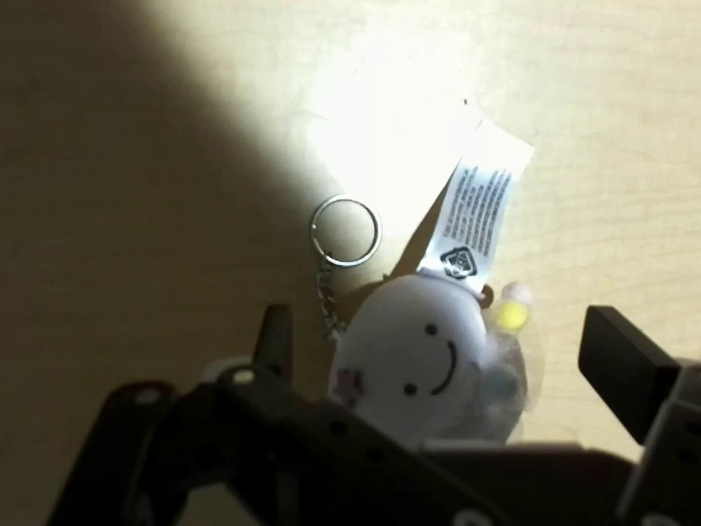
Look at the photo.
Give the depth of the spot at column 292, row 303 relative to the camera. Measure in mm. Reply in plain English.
Relative to the camera, the spot at column 292, row 303 sits at a depth of 211 mm.
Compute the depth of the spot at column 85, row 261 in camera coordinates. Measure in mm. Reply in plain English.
The picture puts the spot at column 85, row 261 at a depth of 195 mm.
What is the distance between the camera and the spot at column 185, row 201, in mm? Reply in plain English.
The depth of the spot at column 185, row 201 is 199 mm.
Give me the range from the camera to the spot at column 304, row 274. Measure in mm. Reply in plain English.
The spot at column 304, row 274 appears at a camera distance of 210 mm.
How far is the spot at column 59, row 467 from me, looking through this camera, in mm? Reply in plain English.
From the look of it, the spot at column 59, row 467 is 200 mm from the camera.
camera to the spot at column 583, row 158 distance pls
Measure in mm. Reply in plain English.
The distance between the lens and the spot at column 583, row 158 is 227 mm.
